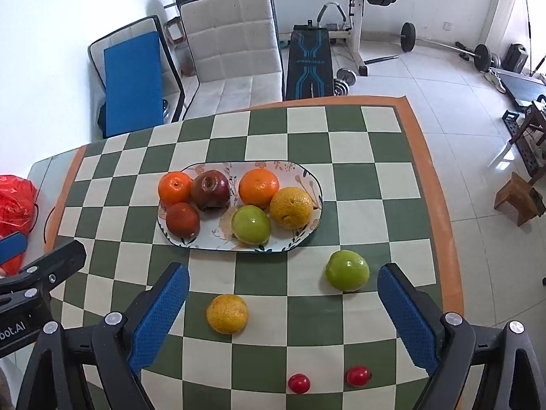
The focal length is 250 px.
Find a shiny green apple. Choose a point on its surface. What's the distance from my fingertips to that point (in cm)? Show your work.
Where the fingertips would meet: at (283, 265), depth ≈ 12.9 cm
Shiny green apple: at (348, 271), depth ≈ 30.7 cm
Ahead = object depth − fingertip depth = 30.7 − 12.9 = 17.8 cm
Right of the fingertips ≈ 8.4 cm
Down from the fingertips ≈ 6.0 cm
Straight-line distance = √(ahead² + right² + down²) = √(17.8² + 8.4² + 6.0²) = 20.6 cm
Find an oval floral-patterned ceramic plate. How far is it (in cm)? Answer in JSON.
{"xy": [305, 173], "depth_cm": 40.7}
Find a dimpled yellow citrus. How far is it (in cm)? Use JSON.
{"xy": [228, 314], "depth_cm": 29.2}
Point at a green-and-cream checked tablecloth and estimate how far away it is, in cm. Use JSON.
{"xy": [309, 130], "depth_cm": 48.5}
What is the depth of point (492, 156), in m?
1.24
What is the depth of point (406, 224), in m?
0.38
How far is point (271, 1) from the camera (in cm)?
78.0
